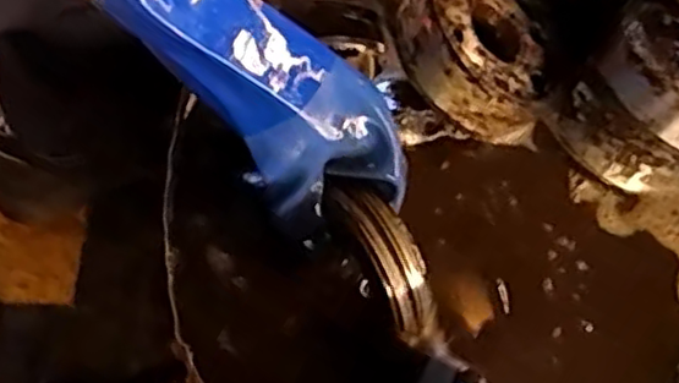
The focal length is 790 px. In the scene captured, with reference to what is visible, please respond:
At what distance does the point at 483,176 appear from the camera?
1.789 ft

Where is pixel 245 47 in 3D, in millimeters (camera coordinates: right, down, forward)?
(-49, -74, 409)

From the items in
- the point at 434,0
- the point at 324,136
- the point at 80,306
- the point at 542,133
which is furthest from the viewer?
the point at 80,306

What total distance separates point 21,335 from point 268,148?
0.423m

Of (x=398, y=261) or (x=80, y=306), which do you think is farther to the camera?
(x=80, y=306)

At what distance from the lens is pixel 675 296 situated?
532 mm

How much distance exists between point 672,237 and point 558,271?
83 millimetres

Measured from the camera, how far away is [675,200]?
1.793 feet

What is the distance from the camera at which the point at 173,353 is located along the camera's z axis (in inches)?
29.29

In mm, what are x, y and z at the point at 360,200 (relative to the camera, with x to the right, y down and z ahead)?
(11, 5, 456)

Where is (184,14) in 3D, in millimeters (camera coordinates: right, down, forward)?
(-77, -87, 391)

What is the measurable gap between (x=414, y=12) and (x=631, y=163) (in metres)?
0.173

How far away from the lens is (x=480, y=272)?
51.6 centimetres

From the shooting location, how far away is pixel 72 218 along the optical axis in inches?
30.61

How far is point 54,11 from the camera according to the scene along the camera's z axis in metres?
0.495

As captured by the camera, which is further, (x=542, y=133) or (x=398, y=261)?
(x=542, y=133)

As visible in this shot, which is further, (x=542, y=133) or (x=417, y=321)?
(x=542, y=133)

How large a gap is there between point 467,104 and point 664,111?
120mm

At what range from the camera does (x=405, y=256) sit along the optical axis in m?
0.450

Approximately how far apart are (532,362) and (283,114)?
0.222 metres

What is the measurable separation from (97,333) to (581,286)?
0.453 meters

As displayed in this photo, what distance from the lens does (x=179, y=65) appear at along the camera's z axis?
419 millimetres

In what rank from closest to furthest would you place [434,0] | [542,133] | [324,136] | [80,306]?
1. [324,136]
2. [434,0]
3. [542,133]
4. [80,306]
